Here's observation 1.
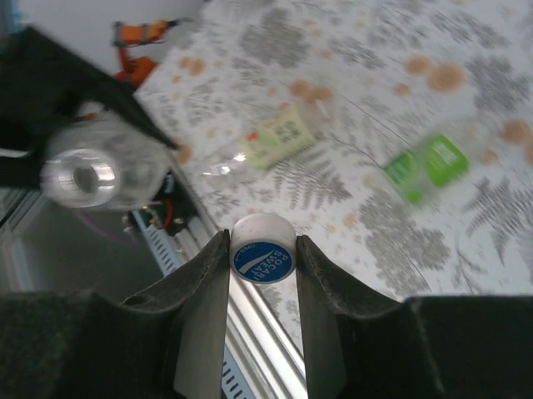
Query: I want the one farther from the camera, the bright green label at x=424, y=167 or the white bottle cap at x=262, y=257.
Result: The bright green label
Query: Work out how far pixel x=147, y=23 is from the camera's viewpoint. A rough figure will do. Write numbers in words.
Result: Seventy centimetres
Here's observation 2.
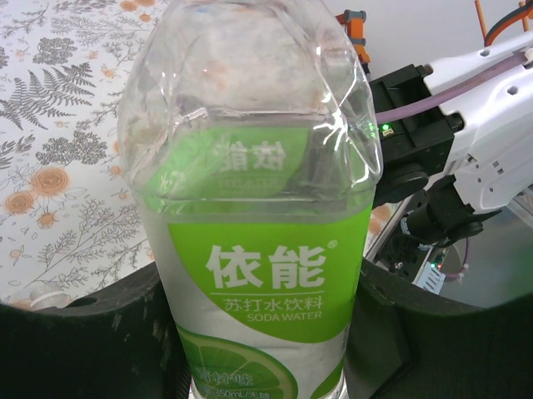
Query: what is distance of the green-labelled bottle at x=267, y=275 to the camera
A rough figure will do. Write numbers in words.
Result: Seven centimetres
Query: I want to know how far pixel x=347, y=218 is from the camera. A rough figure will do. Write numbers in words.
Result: Seven centimetres
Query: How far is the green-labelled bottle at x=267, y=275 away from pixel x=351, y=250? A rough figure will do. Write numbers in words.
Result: Two centimetres
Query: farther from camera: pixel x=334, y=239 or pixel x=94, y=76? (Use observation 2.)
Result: Pixel x=94, y=76
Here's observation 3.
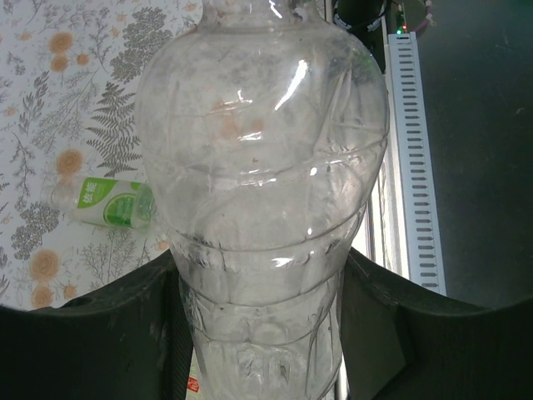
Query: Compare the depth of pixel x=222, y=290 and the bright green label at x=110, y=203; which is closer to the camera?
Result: Pixel x=222, y=290
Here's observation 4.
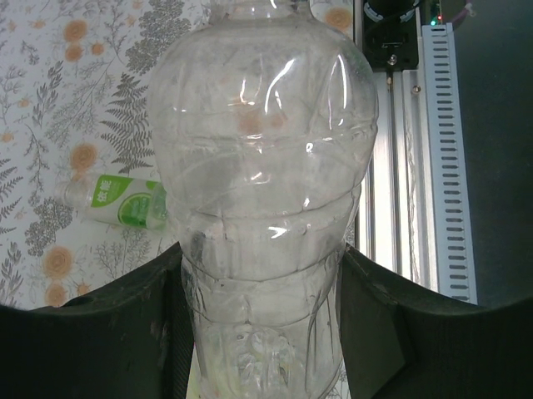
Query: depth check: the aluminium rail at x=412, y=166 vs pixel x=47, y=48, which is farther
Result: Pixel x=47, y=48
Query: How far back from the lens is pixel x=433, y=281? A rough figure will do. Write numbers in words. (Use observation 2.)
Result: Fifty-four centimetres
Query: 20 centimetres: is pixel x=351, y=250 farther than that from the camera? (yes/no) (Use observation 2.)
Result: No
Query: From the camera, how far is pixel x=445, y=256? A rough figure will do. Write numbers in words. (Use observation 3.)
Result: Thirty-nine centimetres
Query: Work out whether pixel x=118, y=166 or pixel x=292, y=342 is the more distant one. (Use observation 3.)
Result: Pixel x=118, y=166
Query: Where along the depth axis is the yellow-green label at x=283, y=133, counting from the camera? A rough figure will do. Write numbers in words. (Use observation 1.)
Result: Forty-five centimetres
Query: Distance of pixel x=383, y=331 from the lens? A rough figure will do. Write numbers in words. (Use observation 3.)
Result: Seven centimetres
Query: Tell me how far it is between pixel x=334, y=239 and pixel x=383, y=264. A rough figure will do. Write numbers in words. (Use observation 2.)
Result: Forty-nine centimetres
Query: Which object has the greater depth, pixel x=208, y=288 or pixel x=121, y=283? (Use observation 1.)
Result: Pixel x=121, y=283
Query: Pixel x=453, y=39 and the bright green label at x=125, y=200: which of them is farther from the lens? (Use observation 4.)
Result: Pixel x=453, y=39
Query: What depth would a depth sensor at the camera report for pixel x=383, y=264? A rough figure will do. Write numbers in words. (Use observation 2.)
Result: Fifty-two centimetres
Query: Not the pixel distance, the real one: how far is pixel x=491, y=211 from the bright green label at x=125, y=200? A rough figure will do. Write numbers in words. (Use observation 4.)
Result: Forty-three centimetres
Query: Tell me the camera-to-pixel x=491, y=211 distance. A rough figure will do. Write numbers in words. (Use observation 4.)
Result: Thirty-eight centimetres
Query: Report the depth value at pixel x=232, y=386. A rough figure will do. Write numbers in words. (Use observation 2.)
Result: Nine centimetres
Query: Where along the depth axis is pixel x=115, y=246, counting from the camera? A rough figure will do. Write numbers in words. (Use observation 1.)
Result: Sixty-five centimetres
